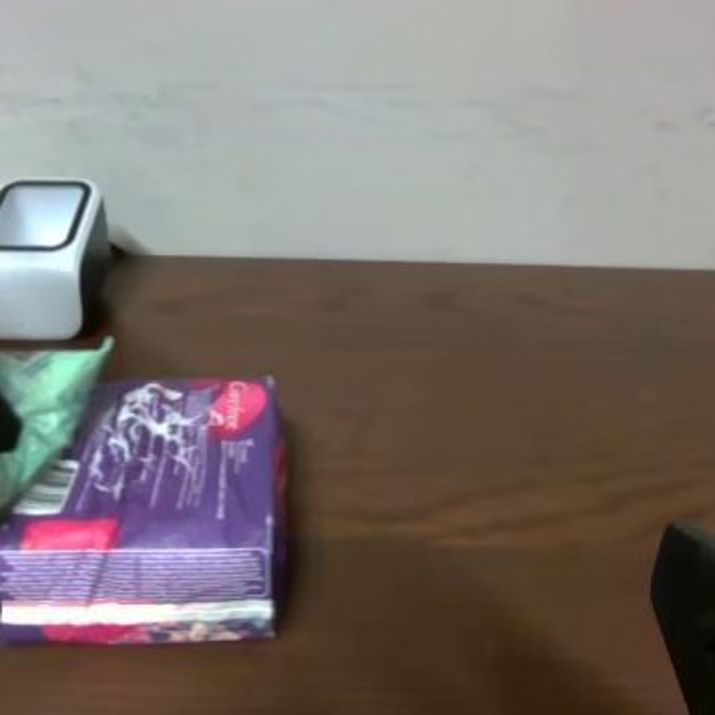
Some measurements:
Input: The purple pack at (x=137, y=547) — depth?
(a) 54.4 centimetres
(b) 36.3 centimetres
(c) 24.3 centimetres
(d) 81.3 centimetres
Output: c
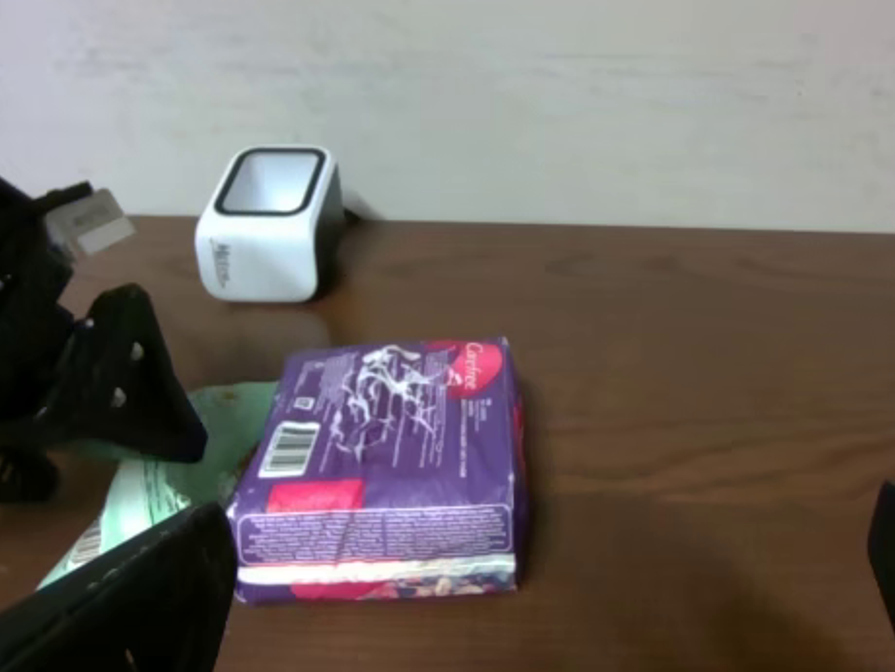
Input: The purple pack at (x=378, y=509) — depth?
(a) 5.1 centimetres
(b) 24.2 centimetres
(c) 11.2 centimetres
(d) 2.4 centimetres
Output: b
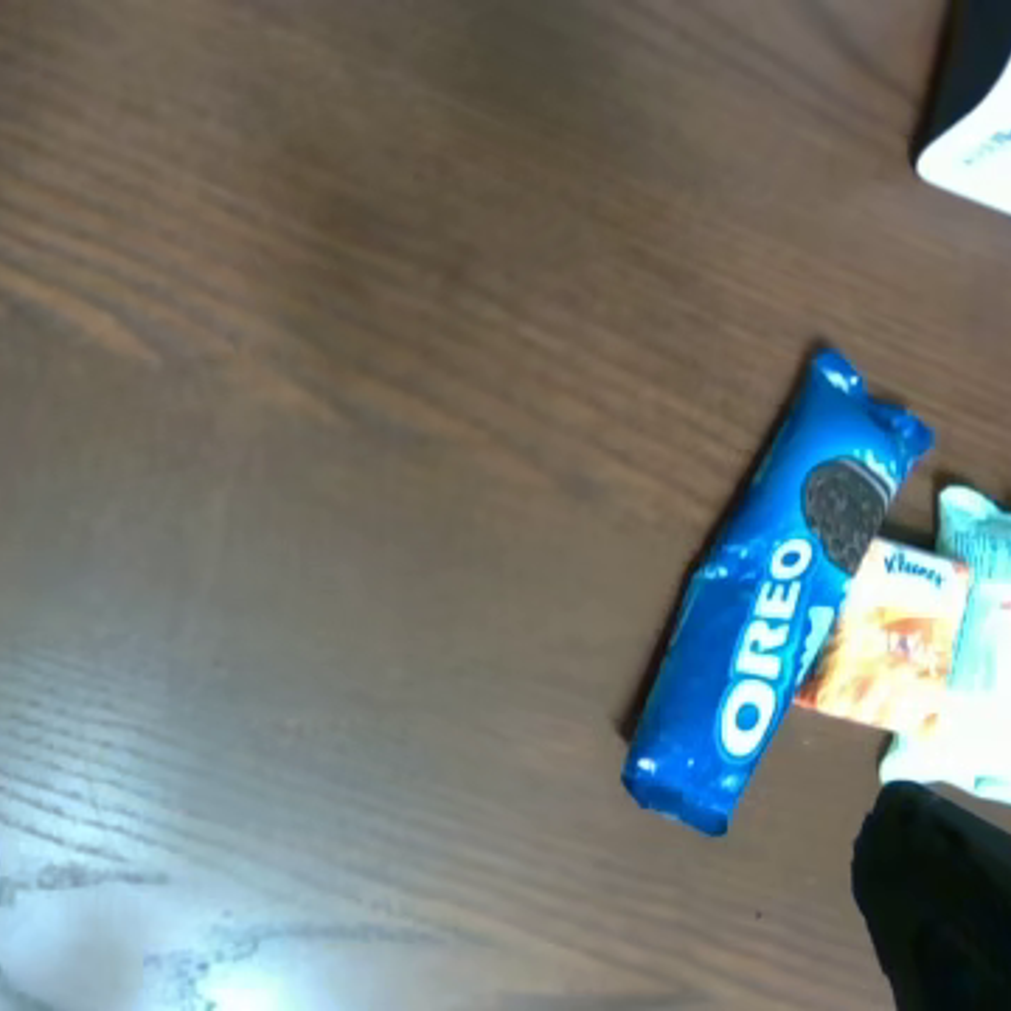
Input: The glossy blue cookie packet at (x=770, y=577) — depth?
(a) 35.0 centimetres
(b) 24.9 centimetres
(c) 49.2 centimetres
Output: a
